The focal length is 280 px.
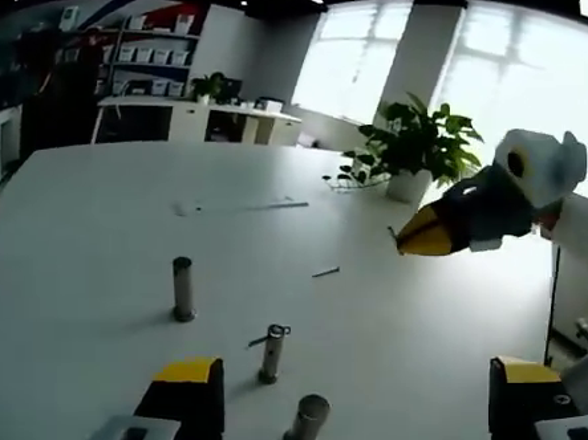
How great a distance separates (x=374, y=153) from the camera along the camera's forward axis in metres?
0.840

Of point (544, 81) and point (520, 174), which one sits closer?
point (520, 174)

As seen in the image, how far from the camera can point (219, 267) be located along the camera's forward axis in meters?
0.358

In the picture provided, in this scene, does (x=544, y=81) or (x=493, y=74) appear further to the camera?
(x=493, y=74)

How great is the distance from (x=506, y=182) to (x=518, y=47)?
9.016 feet

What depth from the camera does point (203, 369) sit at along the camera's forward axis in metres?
0.098

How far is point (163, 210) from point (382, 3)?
12.703 feet

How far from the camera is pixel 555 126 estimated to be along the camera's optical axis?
147.0 centimetres

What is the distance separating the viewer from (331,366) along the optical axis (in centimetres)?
24.5

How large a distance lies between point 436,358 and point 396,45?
11.317 feet

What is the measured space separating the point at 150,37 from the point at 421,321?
5.380m

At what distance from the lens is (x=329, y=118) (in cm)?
355.8

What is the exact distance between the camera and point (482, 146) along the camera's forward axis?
2043 millimetres

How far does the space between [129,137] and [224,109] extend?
1691mm

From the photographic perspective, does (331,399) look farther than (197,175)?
No

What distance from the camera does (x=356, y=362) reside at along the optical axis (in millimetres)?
254

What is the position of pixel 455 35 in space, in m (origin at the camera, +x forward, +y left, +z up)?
(2.026, -1.484, 1.927)

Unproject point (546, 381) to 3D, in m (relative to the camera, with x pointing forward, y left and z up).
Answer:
(0.056, -0.086, -0.057)

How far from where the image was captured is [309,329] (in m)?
0.288

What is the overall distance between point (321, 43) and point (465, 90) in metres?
2.448

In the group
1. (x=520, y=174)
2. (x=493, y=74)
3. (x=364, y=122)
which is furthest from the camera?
(x=364, y=122)

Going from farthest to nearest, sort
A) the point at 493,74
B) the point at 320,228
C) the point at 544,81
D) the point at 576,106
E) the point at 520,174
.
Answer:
the point at 493,74 → the point at 544,81 → the point at 576,106 → the point at 320,228 → the point at 520,174

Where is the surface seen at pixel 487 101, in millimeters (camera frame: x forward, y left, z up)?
(1943, -1682, 1139)
